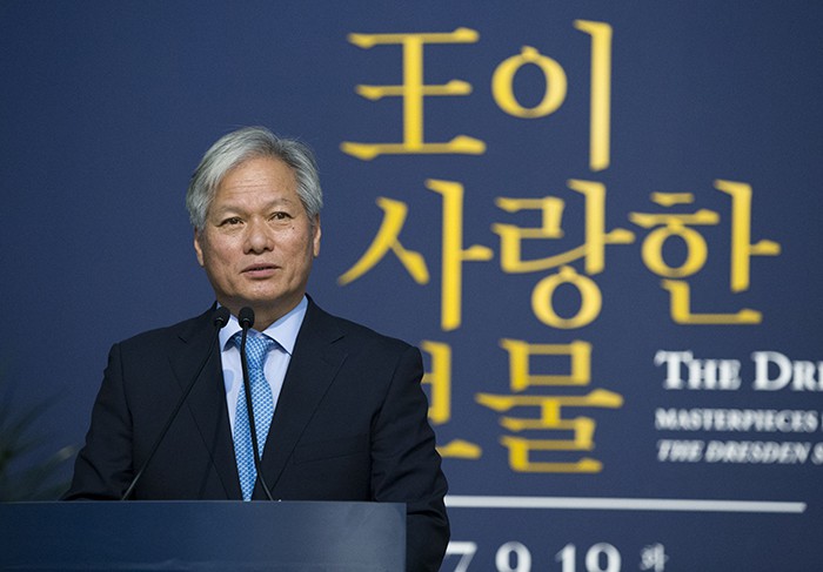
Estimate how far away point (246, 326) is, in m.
6.224
